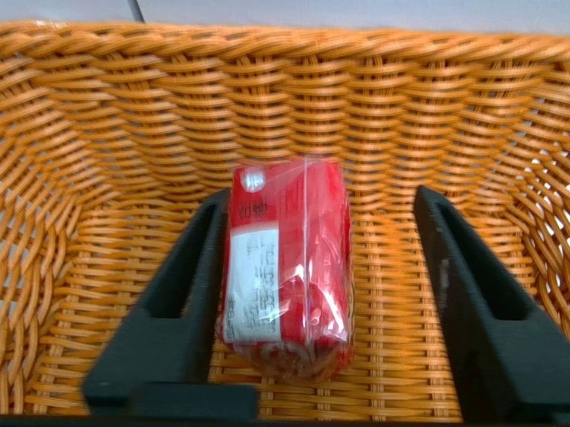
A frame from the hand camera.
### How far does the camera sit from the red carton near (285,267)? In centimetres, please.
10.8 cm from the camera.

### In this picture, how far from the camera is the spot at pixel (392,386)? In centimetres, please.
About 17.1 cm.

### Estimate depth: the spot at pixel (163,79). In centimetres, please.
Roughly 15.8 cm from the viewpoint.

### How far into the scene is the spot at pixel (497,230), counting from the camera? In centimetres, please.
The spot at pixel (497,230) sits about 20.3 cm away.

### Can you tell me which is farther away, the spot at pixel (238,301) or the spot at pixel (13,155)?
The farther one is the spot at pixel (13,155).

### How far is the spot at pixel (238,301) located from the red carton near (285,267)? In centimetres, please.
Roughly 1.6 cm in a straight line.

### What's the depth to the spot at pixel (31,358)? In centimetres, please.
It's roughly 17.0 cm from the lens.

